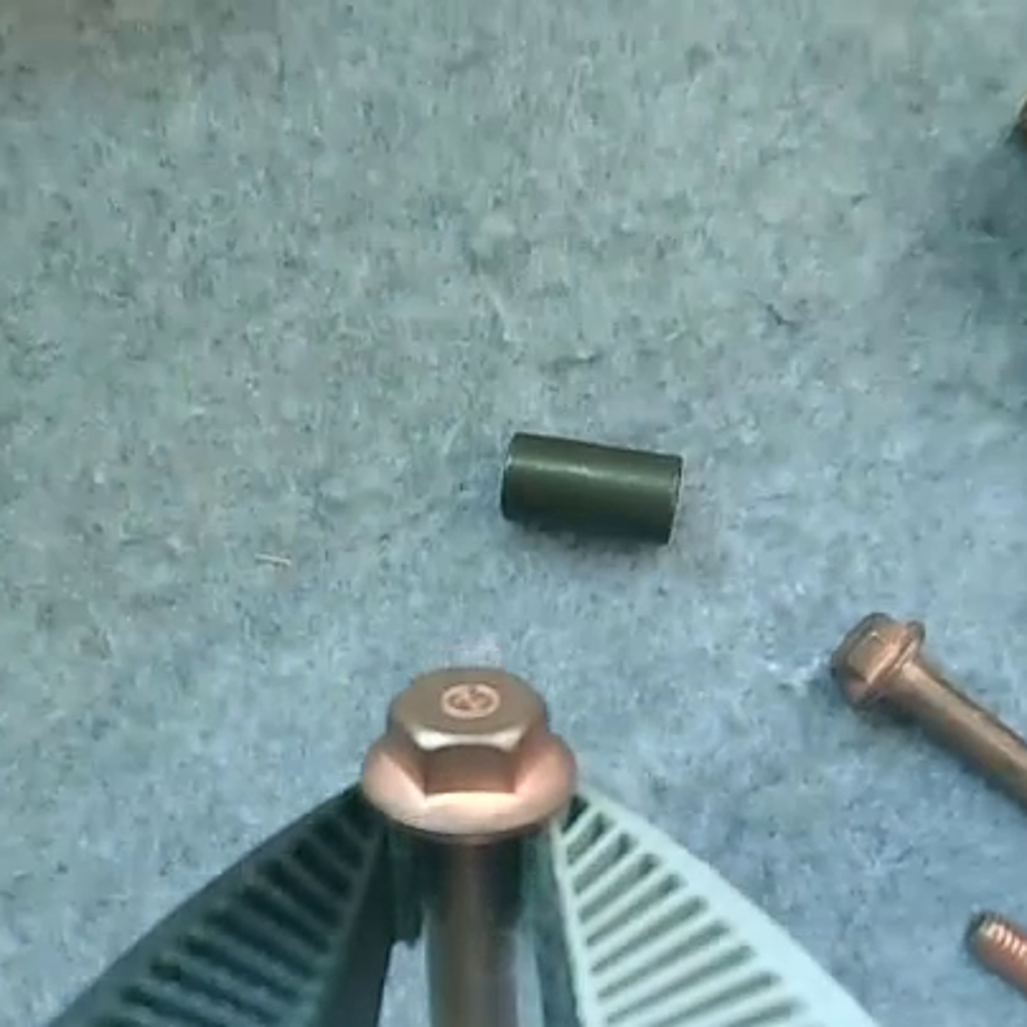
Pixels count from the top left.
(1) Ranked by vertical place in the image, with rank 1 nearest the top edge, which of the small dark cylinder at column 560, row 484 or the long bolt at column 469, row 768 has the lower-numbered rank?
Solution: The small dark cylinder.
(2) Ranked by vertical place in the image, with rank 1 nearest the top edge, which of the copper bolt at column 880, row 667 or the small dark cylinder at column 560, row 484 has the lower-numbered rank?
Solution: The small dark cylinder.
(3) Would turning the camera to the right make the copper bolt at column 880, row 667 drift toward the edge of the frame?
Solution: No.
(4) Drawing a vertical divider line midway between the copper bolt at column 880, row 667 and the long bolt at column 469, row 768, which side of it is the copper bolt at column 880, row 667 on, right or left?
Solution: Right.
